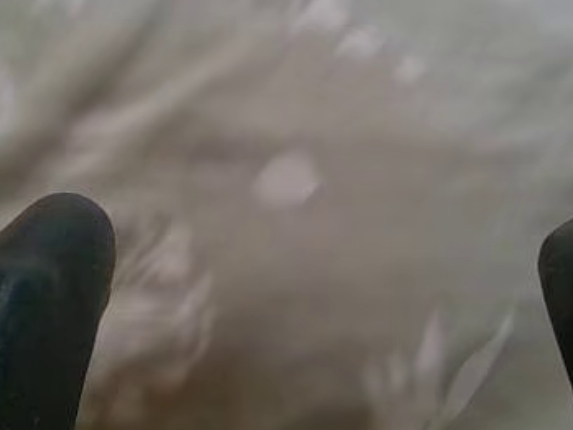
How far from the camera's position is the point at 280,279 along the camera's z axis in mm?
233

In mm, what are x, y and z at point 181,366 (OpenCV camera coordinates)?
(-37, 53, 233)

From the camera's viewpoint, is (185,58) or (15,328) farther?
(185,58)

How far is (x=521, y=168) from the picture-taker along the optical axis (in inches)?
9.54

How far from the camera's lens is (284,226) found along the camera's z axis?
23.7cm

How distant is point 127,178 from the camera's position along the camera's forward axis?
0.243 m

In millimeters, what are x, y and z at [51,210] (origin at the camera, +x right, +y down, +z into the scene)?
(-34, -1, 95)

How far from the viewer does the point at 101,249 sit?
98 millimetres

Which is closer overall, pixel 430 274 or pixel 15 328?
pixel 15 328

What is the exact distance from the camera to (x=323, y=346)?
230mm

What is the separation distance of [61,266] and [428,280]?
6.74 inches

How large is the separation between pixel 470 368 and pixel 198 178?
0.383 feet

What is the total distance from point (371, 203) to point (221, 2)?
0.103m

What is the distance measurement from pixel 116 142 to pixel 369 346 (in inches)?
4.67

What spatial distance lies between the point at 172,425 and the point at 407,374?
8.6 centimetres

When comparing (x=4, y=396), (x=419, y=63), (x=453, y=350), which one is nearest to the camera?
(x=4, y=396)

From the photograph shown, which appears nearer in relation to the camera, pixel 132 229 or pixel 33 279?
pixel 33 279

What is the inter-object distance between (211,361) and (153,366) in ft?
0.068

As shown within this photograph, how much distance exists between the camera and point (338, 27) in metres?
0.262

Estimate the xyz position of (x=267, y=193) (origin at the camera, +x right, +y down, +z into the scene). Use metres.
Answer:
(-0.007, -0.008, 0.241)

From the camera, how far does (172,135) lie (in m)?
0.248

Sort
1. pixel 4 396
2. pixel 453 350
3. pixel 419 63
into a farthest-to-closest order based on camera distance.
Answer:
pixel 419 63
pixel 453 350
pixel 4 396

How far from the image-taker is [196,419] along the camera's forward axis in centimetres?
23.7
